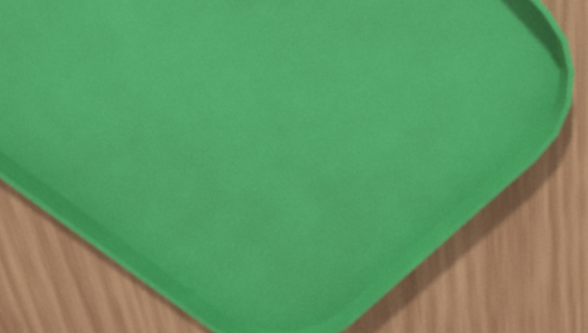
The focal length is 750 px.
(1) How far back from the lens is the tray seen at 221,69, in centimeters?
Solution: about 38.4 cm
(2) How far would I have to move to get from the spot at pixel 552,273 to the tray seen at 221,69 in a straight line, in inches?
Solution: about 8.5 in
